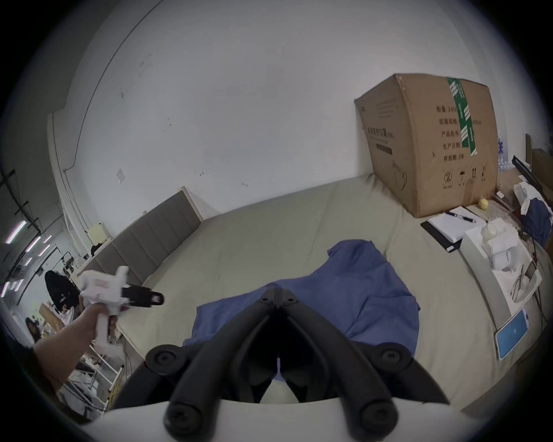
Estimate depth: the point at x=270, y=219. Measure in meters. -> Estimated at 0.889 m.
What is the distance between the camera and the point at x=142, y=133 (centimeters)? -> The depth is 113.4 cm.
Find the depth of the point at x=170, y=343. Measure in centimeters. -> Maybe 36.7 cm.
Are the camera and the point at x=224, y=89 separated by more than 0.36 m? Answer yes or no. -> Yes
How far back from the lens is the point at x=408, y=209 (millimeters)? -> The depth is 505 mm.
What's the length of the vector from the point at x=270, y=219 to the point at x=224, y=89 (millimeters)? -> Just about 959 mm.
